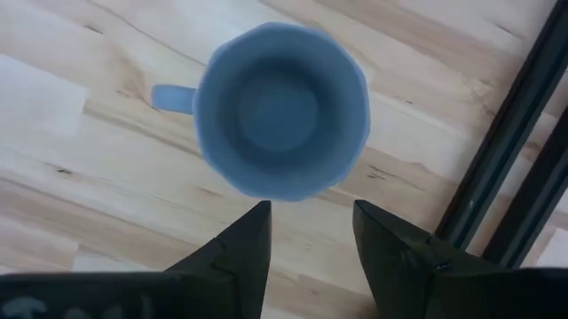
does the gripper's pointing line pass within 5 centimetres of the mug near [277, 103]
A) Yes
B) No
A
